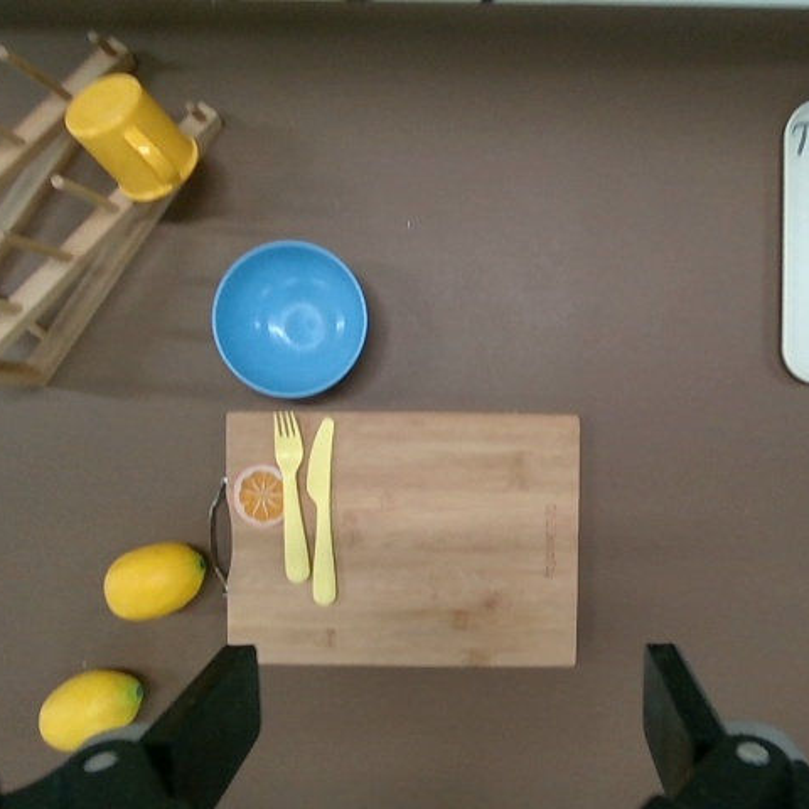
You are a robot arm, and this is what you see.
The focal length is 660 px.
Imagine arms parked at each side of the frame. Which arm, left or right, would need to stretch less to reach the orange at (x=258, y=487)?
A. left B. right
Answer:
A.
Stitching this image onto the left end of a panorama, would the orange at (x=258, y=487) sit nearer the stitch line than the far edge?
A. yes B. no
Answer:
B.
